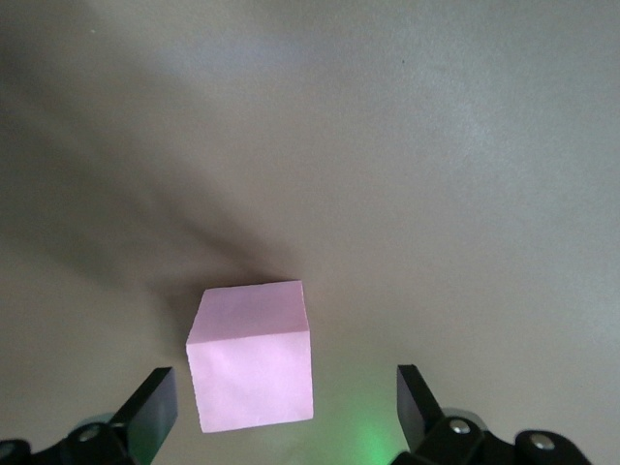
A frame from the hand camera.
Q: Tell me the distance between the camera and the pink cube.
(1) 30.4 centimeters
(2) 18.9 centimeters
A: 2
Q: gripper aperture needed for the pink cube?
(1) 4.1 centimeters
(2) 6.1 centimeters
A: 2
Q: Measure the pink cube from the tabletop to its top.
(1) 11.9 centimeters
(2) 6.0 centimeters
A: 2
